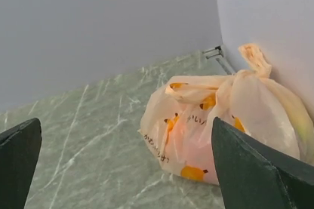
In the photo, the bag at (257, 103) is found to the right of the gripper.
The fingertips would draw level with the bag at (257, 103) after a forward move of 17.9 cm.
